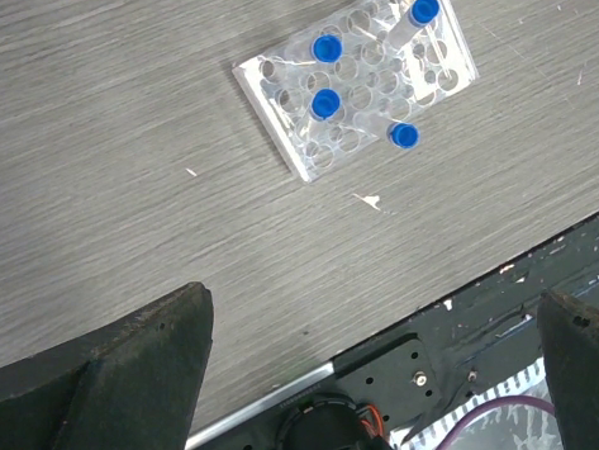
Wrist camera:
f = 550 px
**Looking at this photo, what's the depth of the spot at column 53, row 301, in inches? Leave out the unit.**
13.8

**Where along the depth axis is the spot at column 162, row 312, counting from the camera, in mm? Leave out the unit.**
125

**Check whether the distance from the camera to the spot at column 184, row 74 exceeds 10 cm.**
yes

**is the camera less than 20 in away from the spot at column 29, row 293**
yes

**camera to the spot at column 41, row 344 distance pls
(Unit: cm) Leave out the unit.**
35.7

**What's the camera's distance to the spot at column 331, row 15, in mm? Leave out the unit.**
335

